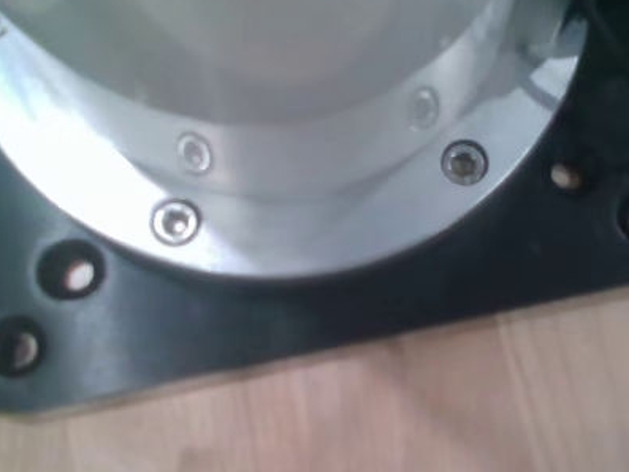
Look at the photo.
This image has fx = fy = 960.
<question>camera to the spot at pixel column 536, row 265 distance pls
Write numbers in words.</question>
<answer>Eighteen centimetres.</answer>
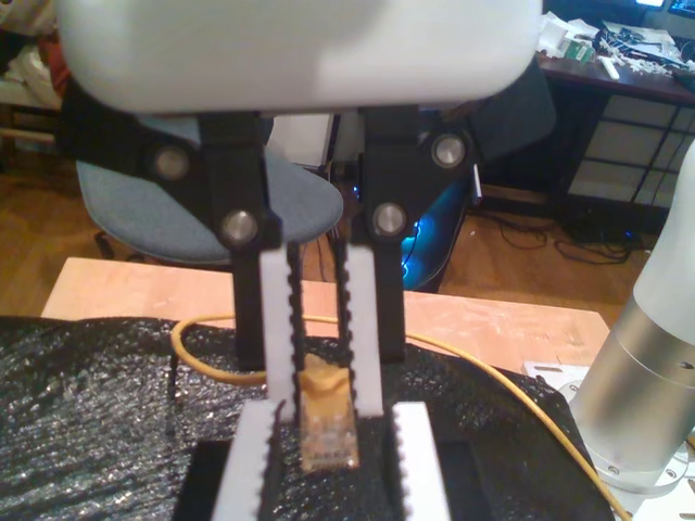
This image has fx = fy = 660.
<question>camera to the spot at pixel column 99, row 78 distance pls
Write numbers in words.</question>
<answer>Eleven centimetres.</answer>
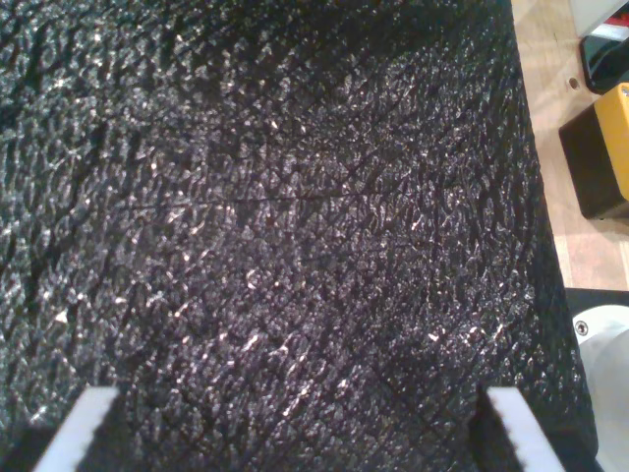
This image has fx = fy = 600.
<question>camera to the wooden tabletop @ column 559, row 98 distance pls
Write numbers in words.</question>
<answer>Forty-two centimetres.</answer>
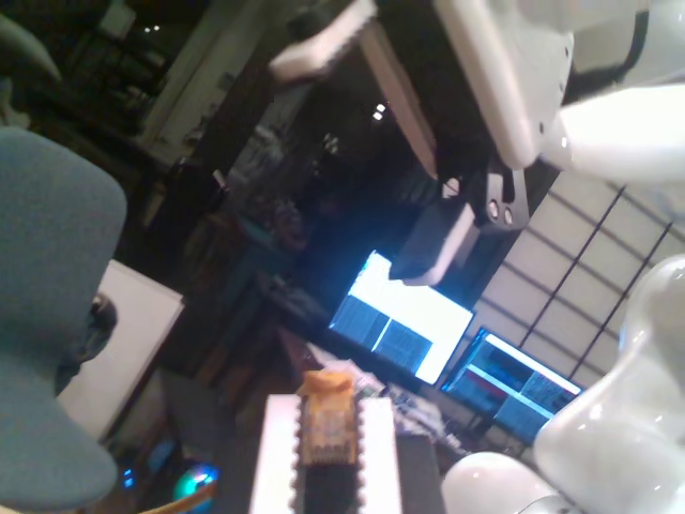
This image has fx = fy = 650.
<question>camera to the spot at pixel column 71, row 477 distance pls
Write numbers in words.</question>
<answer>One hundred twenty-three centimetres.</answer>
